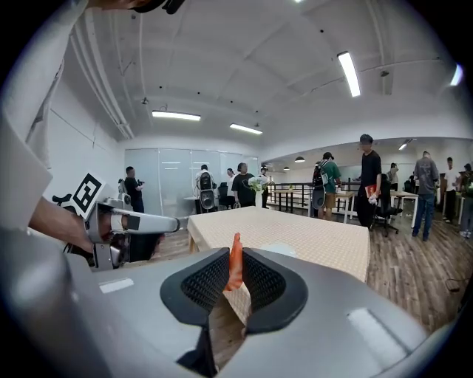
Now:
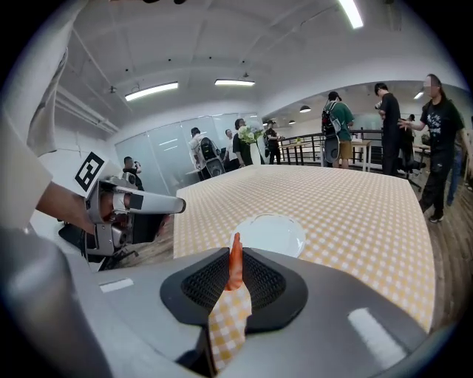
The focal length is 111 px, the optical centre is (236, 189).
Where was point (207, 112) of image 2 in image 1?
[216, 147]
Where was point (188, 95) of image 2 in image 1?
[204, 128]
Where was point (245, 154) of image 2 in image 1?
[244, 194]
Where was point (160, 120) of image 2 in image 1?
[173, 142]
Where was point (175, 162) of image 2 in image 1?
[176, 184]
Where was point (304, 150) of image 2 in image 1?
[294, 196]
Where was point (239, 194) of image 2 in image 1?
[251, 229]
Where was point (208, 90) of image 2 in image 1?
[222, 129]
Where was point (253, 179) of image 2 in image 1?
[257, 220]
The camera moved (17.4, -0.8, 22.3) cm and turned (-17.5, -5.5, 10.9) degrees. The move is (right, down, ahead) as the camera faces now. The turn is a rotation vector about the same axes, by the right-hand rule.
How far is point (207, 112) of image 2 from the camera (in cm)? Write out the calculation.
Same point in image 1: (216, 147)
Lens distortion: too large to triangulate
Estimated depth ≈ 321.4 cm
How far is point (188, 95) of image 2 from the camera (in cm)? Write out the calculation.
Same point in image 1: (204, 128)
Lens distortion: too large to triangulate
Estimated depth ≈ 278.2 cm
